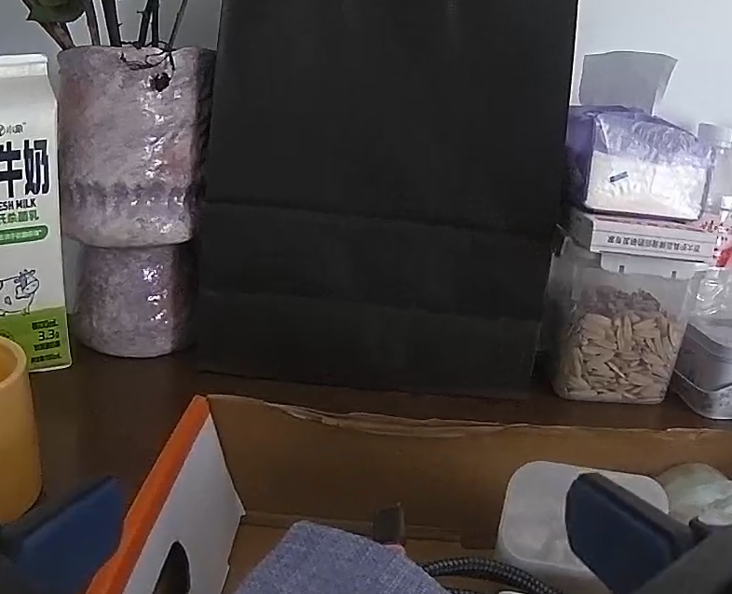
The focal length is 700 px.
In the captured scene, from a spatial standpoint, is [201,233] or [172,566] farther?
[201,233]

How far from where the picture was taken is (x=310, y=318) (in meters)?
0.52

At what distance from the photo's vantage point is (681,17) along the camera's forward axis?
21.58 inches

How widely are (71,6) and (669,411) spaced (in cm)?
55.4

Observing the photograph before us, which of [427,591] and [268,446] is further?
[268,446]

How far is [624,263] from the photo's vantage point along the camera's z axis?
47.4 centimetres

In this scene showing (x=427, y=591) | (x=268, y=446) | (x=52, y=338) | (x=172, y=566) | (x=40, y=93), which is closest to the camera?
(x=427, y=591)

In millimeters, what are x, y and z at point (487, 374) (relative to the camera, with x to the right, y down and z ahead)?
(92, 58, 519)

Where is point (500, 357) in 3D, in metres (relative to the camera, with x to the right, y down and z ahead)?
(0.101, 0.045, 0.514)

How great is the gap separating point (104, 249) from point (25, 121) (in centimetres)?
12.0

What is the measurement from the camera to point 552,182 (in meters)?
0.47

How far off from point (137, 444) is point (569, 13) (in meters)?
0.41

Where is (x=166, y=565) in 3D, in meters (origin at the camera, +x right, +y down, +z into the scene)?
(-0.073, 0.099, 0.236)

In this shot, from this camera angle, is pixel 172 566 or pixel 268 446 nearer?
pixel 172 566

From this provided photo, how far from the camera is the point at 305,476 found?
0.33m

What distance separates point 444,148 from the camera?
18.92 inches

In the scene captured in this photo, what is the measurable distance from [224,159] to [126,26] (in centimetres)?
15.8

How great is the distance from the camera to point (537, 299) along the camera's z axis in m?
0.50

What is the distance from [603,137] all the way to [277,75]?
0.23 metres

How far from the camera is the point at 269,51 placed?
18.51 inches

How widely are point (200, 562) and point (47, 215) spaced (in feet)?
0.98

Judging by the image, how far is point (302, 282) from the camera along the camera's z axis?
1.674 feet

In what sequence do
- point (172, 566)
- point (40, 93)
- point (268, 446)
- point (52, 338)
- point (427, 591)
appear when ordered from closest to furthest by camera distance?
1. point (427, 591)
2. point (172, 566)
3. point (268, 446)
4. point (40, 93)
5. point (52, 338)
